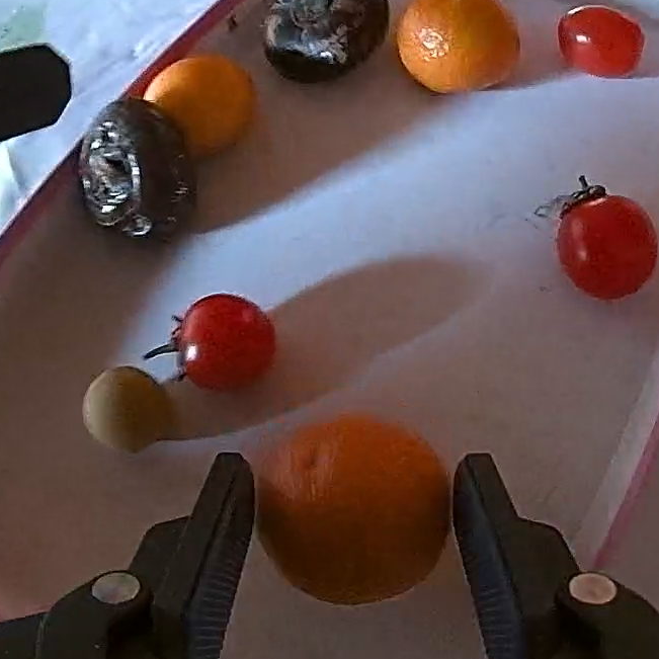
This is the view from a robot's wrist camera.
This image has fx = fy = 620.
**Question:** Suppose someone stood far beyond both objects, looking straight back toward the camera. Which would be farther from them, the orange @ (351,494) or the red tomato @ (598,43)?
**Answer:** the orange

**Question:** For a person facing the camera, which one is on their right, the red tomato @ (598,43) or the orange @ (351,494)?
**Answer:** the orange

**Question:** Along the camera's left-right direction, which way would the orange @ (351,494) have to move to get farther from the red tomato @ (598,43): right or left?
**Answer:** left

